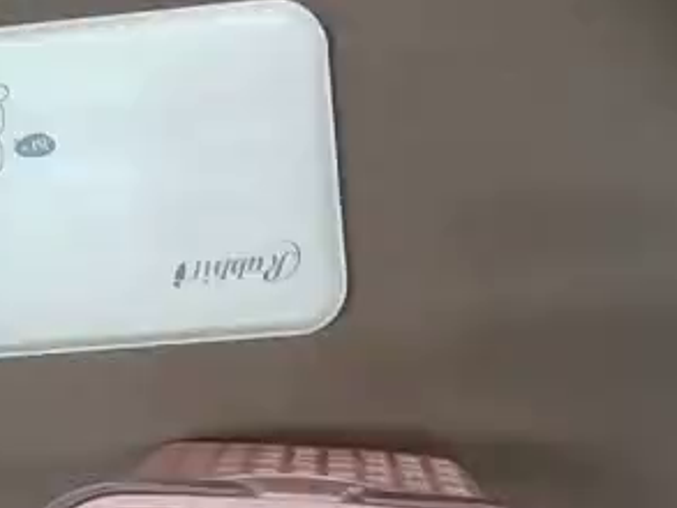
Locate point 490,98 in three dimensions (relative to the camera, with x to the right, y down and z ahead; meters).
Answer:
(0.099, -0.102, 0.599)

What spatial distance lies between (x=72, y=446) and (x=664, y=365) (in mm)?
407

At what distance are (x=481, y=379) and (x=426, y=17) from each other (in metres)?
0.24

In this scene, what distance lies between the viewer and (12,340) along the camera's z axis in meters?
0.61

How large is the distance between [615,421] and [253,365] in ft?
0.81

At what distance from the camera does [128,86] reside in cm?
59.6

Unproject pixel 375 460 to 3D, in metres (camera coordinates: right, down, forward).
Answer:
(0.023, 0.130, 0.564)

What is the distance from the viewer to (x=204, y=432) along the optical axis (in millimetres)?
614

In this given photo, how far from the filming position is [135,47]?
1.948 feet

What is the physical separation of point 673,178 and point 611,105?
0.06 meters

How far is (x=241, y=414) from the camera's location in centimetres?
61.3

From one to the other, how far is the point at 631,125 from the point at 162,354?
34.7 centimetres

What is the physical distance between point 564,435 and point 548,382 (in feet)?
0.12

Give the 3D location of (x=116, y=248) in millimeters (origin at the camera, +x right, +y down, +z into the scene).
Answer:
(-152, -4, 604)

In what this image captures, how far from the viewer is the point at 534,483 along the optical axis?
2.023 feet

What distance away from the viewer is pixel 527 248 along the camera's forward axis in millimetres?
606

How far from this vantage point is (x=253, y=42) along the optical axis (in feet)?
1.95

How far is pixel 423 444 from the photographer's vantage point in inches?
24.21
